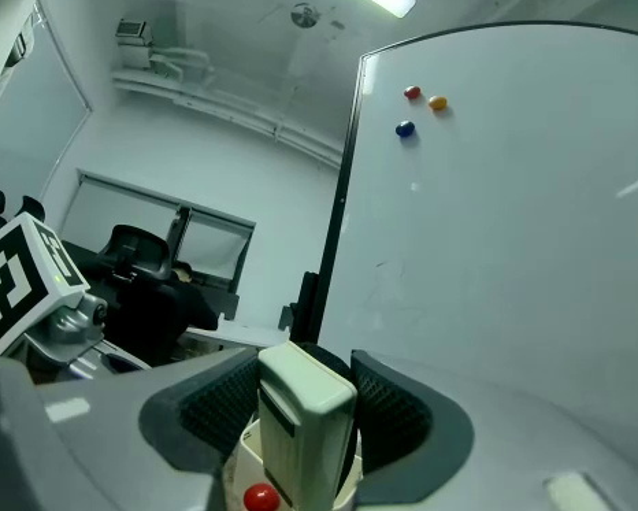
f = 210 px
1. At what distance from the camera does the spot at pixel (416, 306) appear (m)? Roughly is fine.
Its depth is about 0.20 m.
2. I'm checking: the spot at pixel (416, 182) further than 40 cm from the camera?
no
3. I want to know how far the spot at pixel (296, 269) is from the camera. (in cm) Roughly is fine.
The spot at pixel (296, 269) sits about 232 cm away.
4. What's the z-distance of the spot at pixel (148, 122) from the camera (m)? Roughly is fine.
Depth: 1.73 m.
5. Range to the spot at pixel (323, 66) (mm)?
Around 1838 mm.
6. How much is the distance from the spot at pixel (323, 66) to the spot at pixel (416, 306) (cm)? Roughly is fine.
The distance is about 273 cm.
